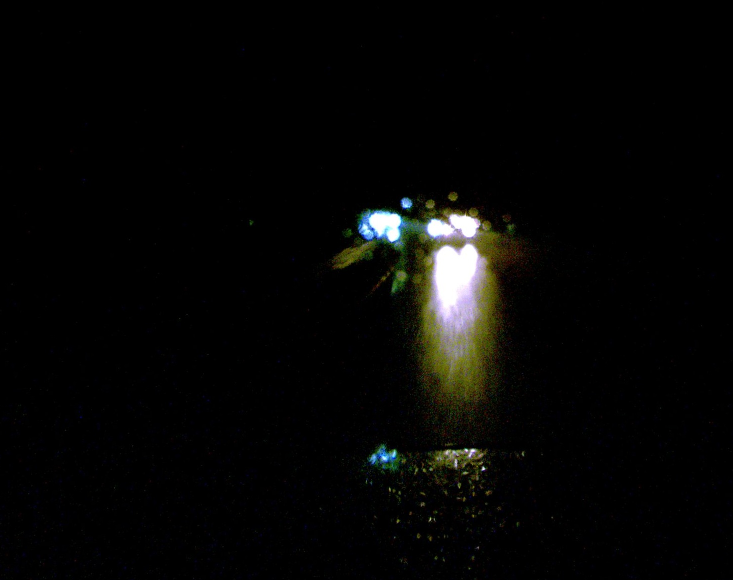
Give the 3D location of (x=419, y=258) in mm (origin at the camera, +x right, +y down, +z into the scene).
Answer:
(1864, -1089, 16573)

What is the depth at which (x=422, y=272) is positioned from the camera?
12860mm

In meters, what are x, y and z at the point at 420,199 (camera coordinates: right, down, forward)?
(6.65, -11.53, 58.45)

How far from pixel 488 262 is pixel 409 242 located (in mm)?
11564

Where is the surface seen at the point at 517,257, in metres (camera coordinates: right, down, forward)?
(5.09, -1.01, 15.08)

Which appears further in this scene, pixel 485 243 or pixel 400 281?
pixel 485 243

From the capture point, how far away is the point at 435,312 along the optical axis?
7764 mm

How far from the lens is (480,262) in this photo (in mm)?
14299

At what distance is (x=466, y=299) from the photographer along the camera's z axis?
864 centimetres

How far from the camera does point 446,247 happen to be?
2222 cm

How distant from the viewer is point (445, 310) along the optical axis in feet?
25.7

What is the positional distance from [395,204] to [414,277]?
180ft

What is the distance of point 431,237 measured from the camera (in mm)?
29084

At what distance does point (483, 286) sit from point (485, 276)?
4.78 feet

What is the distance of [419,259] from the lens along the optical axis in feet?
53.1

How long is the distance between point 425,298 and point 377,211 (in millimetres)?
71814

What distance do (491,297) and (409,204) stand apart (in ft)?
185

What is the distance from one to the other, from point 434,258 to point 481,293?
299 inches

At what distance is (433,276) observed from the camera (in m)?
12.1
